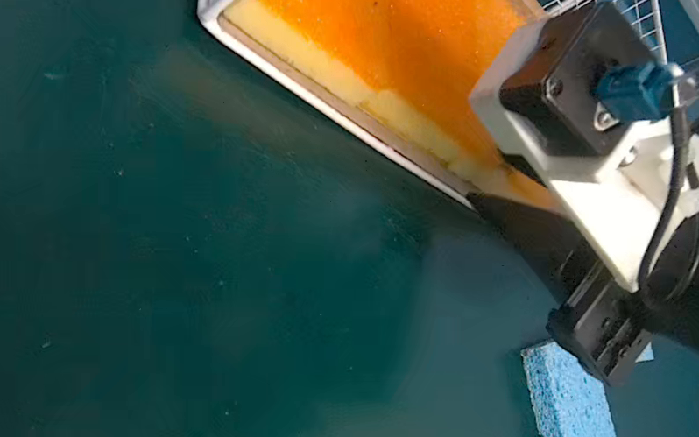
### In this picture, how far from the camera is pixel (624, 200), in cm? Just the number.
21.2

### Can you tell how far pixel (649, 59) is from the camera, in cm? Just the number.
18.1

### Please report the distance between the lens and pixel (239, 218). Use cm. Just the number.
21.2

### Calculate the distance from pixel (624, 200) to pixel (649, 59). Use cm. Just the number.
4.9

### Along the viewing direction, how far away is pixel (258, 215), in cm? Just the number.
21.9

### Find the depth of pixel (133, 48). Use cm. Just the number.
19.9

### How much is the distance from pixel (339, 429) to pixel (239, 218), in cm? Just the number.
8.4

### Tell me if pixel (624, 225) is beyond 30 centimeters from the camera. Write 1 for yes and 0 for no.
0

